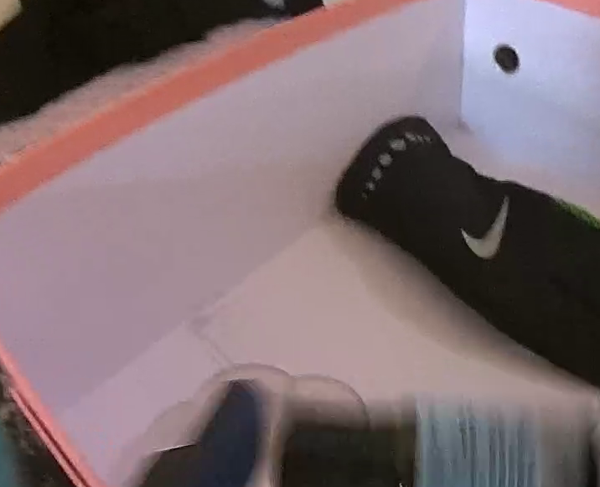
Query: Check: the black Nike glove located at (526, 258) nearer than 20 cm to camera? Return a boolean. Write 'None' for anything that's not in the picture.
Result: false
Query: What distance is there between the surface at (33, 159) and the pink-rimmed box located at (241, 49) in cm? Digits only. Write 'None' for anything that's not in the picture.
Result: 10.5
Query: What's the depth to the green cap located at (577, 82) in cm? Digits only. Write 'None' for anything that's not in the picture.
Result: None
